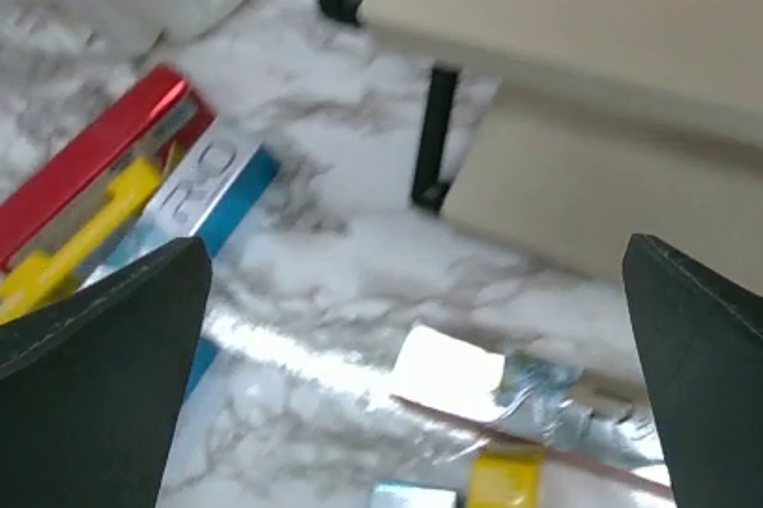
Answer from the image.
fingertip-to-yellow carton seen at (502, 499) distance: 29.2 cm
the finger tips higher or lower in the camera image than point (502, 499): higher
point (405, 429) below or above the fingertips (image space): below
